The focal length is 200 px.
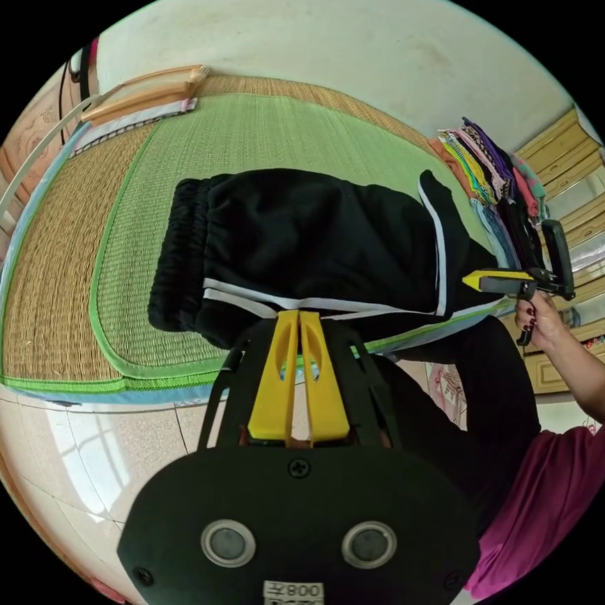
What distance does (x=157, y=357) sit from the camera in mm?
202

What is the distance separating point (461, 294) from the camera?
0.408m

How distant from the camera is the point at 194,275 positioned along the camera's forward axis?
202mm

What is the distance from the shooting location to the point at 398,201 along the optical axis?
36.7cm

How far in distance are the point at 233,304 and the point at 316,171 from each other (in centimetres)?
37.7

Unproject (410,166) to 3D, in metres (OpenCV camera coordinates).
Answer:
(0.418, -0.541, 0.600)

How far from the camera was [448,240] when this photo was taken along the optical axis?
42.9 centimetres

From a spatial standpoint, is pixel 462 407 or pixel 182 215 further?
pixel 462 407

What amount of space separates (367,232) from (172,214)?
0.302 m

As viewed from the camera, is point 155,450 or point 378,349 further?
point 155,450

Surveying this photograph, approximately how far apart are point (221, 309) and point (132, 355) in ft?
0.477

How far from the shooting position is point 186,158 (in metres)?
0.308

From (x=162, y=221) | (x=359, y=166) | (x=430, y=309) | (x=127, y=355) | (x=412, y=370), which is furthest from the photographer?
(x=412, y=370)

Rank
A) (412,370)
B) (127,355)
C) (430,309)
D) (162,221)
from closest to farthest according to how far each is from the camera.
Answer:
(127,355)
(162,221)
(430,309)
(412,370)

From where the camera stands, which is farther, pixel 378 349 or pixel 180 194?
pixel 378 349

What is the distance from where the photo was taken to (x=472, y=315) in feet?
1.458

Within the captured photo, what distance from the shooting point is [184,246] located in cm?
20.7

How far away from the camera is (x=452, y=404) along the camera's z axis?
1158 millimetres

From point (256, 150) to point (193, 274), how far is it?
35.7cm

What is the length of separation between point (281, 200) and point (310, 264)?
11.3cm

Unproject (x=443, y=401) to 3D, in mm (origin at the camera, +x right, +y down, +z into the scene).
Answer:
(1091, 730, 1144)

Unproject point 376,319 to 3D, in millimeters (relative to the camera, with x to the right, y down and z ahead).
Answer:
(111, 24, 283)

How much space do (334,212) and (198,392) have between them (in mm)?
353
